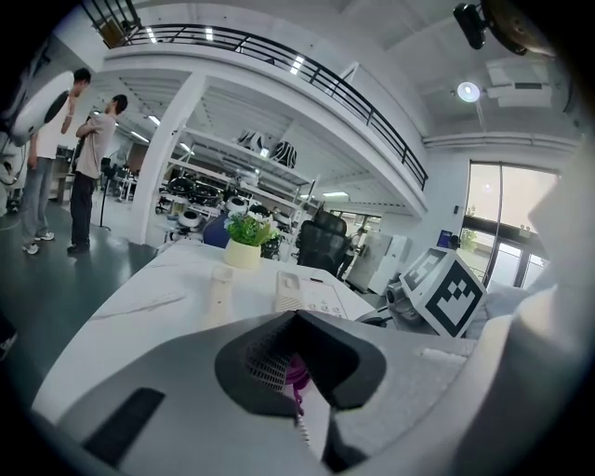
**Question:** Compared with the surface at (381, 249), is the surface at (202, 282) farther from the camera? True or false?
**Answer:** false

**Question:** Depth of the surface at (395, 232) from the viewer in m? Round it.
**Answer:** approximately 3.6 m

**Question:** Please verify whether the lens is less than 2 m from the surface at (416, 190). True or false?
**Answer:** false

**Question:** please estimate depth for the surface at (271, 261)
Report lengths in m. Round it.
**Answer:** approximately 0.6 m

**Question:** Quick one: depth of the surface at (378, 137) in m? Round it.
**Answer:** approximately 2.2 m

